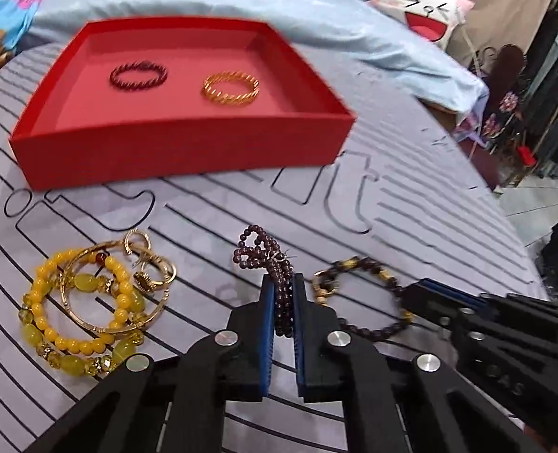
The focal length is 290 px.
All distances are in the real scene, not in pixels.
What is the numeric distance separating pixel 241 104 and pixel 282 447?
0.271 m

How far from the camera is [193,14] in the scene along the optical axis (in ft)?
1.249

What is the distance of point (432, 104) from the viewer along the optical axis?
59.2cm

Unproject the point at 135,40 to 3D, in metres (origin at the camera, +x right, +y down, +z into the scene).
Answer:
(-0.180, -0.227, 0.272)

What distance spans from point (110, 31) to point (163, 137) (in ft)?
0.801

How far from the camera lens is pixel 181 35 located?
0.953 ft

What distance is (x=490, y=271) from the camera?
21.8cm

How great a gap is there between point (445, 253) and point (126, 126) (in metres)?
0.252

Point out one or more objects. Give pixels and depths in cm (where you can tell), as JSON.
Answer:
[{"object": "red tray", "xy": [187, 155], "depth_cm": 17.6}, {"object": "purple bead strand", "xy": [270, 272]}]

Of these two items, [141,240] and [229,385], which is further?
[141,240]

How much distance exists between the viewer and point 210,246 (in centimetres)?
17.0

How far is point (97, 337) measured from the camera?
121 mm

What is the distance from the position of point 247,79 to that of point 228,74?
22 mm

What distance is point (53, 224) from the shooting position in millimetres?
144

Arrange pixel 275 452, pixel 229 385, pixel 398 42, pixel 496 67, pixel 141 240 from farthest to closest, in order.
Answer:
pixel 496 67, pixel 398 42, pixel 141 240, pixel 275 452, pixel 229 385

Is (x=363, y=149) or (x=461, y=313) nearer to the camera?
(x=461, y=313)

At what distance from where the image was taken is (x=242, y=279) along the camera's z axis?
164 millimetres

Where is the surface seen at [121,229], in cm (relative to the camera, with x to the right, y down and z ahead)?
(-9.6, 0.3, 15.8)
